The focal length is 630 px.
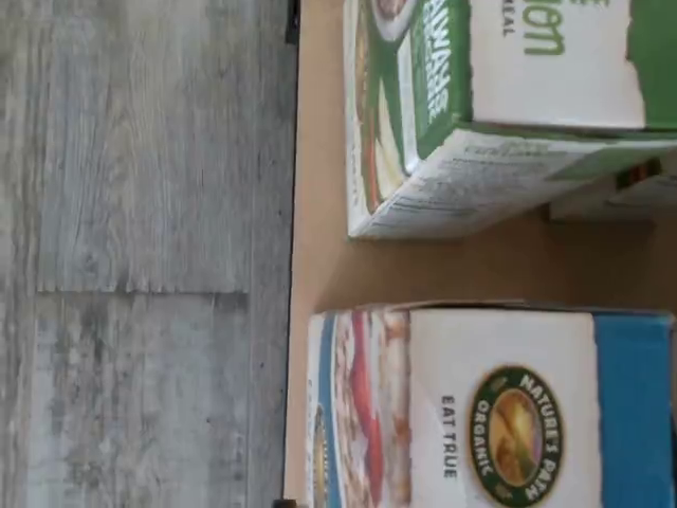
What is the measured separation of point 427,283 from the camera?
0.341m

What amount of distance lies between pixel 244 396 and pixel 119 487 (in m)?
0.092

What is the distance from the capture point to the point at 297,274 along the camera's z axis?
1.116ft

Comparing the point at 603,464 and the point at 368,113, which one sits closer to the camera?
the point at 603,464

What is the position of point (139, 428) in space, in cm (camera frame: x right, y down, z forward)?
(-13.0, 10.1, 39.9)

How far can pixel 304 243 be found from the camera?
0.341 meters

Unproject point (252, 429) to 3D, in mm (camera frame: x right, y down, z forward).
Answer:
(-60, 104, 405)

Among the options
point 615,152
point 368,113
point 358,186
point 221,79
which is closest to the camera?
point 615,152

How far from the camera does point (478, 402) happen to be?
136 mm

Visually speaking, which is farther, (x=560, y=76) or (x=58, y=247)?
(x=58, y=247)

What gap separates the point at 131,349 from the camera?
1.324ft

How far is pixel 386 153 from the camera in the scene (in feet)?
0.717

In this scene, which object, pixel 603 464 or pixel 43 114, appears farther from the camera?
pixel 43 114

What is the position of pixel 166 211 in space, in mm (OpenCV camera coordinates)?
(-117, -35, 415)

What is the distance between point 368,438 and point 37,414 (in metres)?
0.301

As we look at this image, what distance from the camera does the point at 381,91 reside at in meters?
0.222

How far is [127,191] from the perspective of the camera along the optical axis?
41.4 centimetres

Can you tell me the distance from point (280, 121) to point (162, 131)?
0.255 ft

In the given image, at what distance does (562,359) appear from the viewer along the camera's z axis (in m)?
0.139

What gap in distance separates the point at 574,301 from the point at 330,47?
19.2cm

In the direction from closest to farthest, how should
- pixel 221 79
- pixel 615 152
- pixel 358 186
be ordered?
1. pixel 615 152
2. pixel 358 186
3. pixel 221 79

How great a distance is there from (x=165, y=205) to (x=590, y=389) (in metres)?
0.331
